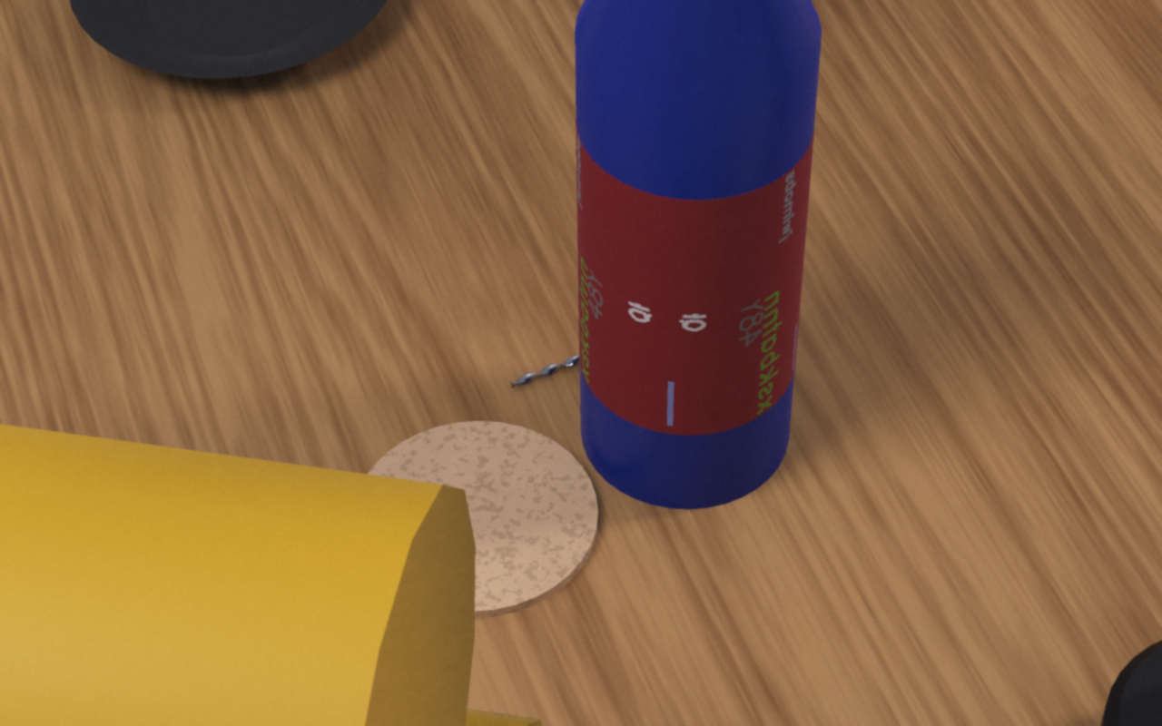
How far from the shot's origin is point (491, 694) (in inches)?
31.79

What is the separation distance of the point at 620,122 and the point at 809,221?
0.770 feet

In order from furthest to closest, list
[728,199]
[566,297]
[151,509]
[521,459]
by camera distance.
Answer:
[566,297] → [521,459] → [728,199] → [151,509]

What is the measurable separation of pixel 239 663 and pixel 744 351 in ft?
1.38

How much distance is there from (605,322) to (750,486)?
3.69 inches

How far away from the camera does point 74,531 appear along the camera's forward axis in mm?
421

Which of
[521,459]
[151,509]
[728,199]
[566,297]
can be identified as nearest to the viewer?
[151,509]

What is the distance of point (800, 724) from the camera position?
798mm

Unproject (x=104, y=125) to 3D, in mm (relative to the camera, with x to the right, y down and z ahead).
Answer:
(-196, -98, 1002)

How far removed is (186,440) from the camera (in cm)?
88.5

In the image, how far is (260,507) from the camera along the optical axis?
42.7cm

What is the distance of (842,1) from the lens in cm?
105.3

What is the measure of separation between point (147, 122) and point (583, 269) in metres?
0.27

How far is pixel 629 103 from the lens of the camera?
73.1 cm

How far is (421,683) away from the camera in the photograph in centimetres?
44.6

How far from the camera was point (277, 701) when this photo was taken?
1.319 ft

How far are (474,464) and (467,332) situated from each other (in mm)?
69

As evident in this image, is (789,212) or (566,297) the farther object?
(566,297)

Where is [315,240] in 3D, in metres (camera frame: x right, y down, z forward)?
(-0.104, -0.048, 0.955)

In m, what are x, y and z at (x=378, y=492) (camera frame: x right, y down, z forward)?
(-0.036, 0.023, 0.436)

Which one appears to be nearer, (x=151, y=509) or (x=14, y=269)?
(x=151, y=509)

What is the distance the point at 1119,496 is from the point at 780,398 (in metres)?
0.13

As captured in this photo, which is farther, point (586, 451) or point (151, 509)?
point (586, 451)
